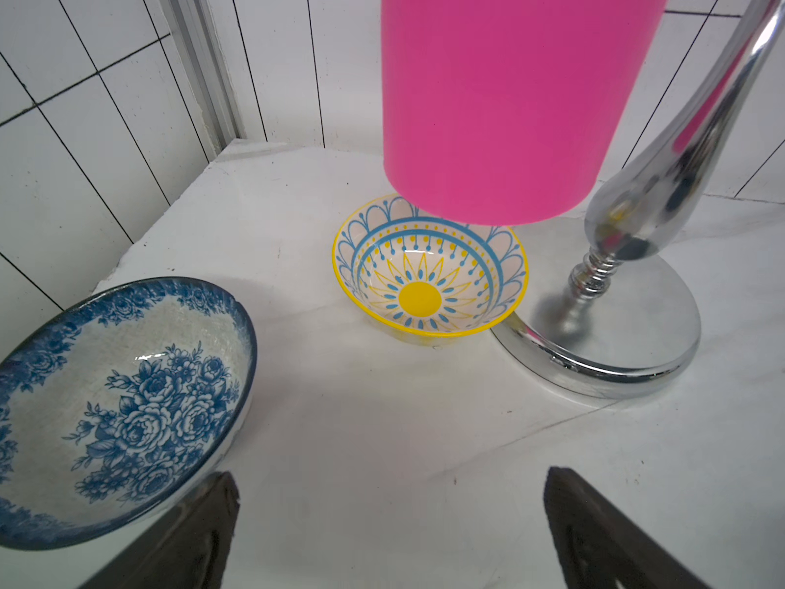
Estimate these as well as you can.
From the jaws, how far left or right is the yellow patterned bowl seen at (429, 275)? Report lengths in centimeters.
4.2 centimeters right

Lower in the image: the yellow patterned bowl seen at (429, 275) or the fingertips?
the fingertips

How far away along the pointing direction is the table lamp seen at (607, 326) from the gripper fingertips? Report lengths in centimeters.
about 12.7 centimeters

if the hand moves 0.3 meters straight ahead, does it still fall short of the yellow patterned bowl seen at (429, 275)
no

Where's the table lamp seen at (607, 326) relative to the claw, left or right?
right

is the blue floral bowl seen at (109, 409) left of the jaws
yes

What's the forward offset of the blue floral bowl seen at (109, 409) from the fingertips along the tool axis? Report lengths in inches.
about 2.9 inches

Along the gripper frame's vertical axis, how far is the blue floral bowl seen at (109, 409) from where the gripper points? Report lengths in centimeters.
4.8 centimeters down

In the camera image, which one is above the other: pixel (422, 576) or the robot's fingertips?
the robot's fingertips

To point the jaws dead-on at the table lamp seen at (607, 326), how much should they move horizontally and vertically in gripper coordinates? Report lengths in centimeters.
15.6 centimeters right, then 3.1 centimeters down

